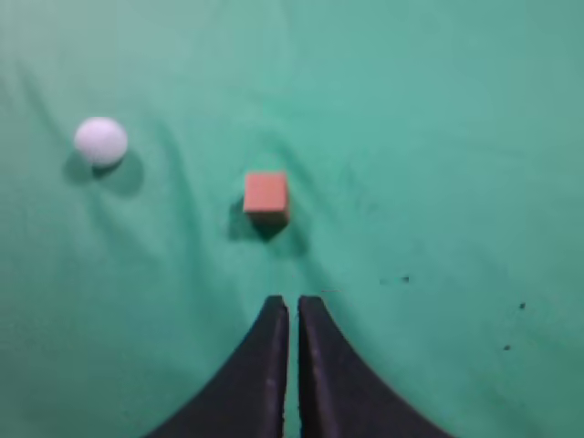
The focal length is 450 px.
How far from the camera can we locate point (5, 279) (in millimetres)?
353

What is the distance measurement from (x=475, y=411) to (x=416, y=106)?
23.8cm

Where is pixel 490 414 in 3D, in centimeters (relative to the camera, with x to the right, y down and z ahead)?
(12.2, 13.2, 28.0)

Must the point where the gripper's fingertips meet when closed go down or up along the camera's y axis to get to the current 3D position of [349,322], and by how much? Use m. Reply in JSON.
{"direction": "down", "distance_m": 0.058}

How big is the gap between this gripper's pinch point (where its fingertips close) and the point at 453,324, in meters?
0.221

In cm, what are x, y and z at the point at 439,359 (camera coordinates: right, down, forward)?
(9.5, 10.3, 29.6)

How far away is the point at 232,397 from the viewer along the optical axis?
7.1 cm

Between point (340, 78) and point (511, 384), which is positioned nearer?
point (511, 384)

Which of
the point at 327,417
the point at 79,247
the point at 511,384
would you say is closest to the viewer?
the point at 327,417

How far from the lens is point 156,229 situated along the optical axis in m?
0.359

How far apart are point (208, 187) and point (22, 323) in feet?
0.558

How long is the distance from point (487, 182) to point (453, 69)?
4.53 inches

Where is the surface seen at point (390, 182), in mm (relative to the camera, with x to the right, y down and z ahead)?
(76, -16, 356)

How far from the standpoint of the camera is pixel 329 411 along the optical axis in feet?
0.220

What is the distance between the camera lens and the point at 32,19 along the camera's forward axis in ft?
1.605

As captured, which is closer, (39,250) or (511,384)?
(511,384)

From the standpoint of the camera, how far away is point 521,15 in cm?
42.2

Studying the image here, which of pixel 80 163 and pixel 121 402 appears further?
pixel 80 163

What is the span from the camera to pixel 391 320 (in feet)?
1.016

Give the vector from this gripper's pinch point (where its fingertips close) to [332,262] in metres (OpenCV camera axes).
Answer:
(0.030, 0.019, 0.211)

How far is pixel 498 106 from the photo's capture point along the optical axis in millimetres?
378

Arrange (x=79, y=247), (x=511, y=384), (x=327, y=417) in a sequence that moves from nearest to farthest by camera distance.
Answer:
(x=327, y=417), (x=511, y=384), (x=79, y=247)

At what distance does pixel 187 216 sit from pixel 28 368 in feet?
0.503

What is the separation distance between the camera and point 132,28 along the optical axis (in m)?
0.466

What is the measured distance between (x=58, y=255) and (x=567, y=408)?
373 millimetres

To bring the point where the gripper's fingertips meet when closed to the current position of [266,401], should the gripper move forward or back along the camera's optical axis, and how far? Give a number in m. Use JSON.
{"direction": "back", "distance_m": 0.051}

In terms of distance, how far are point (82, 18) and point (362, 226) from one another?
37.8 cm
